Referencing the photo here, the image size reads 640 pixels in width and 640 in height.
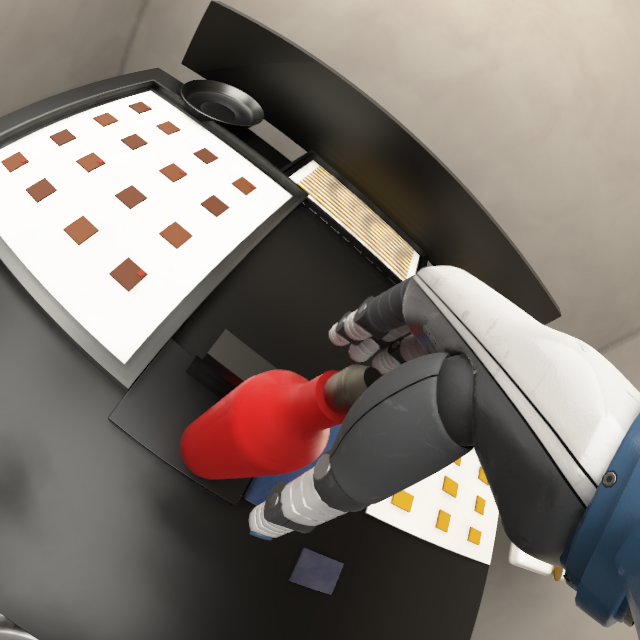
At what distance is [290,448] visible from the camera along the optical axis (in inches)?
9.30

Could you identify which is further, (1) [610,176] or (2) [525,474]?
(1) [610,176]

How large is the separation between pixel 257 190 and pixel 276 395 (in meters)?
0.646

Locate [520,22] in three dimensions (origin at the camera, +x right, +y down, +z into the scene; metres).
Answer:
(0.913, -1.355, 0.851)

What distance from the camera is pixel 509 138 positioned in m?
1.274

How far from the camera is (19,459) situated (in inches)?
11.06

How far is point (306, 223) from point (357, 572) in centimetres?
80.1

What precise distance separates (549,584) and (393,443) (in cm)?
208.6

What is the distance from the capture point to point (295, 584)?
41.1 cm

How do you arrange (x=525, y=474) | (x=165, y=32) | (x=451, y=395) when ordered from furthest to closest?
1. (x=165, y=32)
2. (x=451, y=395)
3. (x=525, y=474)

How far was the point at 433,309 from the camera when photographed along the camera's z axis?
0.129m

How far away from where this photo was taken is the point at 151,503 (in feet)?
1.205

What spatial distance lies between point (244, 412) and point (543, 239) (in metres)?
1.927

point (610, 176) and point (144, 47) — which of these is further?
point (144, 47)

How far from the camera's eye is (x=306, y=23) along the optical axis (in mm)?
1207

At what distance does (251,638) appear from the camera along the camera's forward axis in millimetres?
326

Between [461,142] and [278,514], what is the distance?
1.763 metres

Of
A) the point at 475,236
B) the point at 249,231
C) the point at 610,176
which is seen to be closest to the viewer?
the point at 249,231

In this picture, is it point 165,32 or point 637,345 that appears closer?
point 165,32

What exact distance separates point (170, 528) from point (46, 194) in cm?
60.6

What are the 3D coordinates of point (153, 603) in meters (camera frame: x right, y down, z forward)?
(-0.229, 0.389, 0.290)

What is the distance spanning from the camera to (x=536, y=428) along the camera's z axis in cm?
6.5

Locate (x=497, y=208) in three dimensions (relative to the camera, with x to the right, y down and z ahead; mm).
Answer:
(969, -609, 1546)
